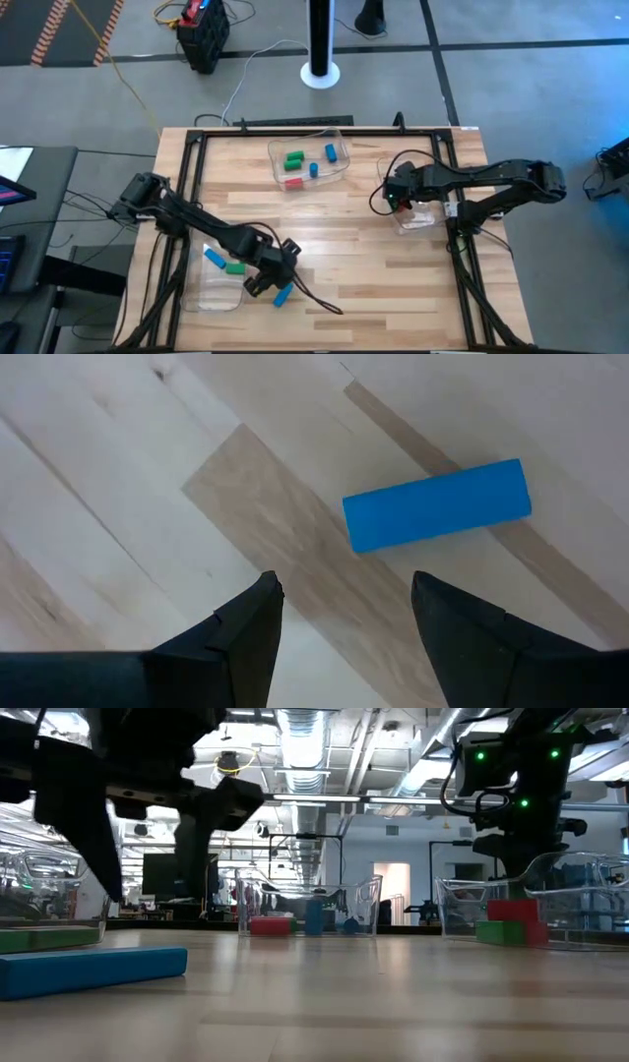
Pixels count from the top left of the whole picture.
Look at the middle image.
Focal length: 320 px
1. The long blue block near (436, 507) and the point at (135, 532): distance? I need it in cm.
roughly 14.6 cm
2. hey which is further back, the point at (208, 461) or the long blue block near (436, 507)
The point at (208, 461) is more distant.
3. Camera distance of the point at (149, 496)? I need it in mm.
Estimated at 160 mm.
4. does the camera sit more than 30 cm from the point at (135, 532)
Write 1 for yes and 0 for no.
0
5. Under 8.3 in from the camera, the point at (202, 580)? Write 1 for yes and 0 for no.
1
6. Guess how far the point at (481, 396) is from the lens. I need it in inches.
That's 5.7 in.
